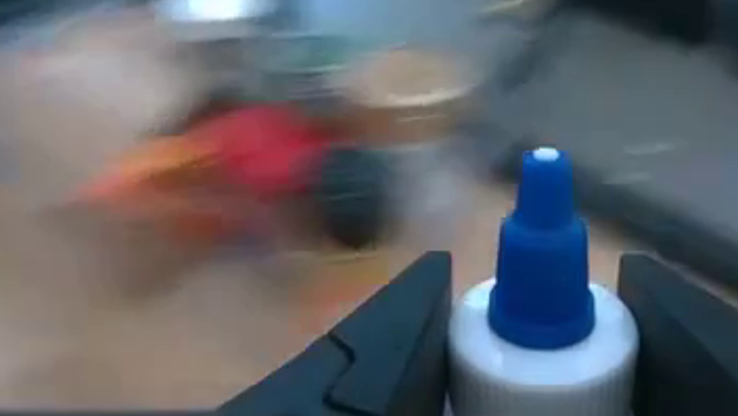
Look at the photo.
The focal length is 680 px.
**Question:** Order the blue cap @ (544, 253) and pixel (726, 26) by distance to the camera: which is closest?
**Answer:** The blue cap @ (544, 253)

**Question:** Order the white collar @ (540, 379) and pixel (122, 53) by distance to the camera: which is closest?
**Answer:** The white collar @ (540, 379)

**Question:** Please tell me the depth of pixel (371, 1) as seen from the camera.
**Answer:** About 248.2 cm

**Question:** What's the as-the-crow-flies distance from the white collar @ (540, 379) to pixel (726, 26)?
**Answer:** About 243.9 cm

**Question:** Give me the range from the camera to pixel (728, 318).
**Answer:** About 7.5 cm

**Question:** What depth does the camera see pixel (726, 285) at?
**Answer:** About 37.0 cm

